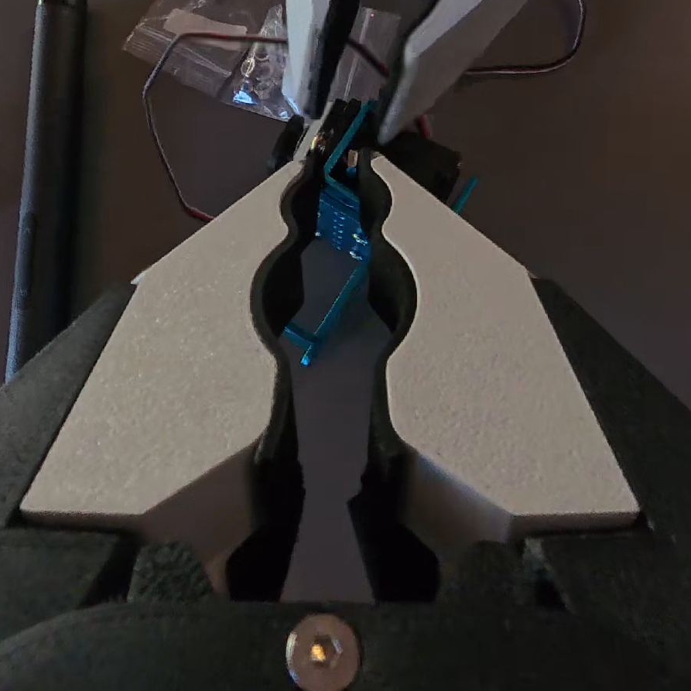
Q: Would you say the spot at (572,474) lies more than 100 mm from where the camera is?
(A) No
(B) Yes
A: (A)
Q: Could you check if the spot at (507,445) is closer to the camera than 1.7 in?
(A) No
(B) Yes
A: (A)
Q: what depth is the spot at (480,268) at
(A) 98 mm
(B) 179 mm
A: (A)
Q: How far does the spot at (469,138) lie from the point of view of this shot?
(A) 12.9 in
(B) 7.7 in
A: (B)
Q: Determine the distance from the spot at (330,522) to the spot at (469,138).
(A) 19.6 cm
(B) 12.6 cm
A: (B)
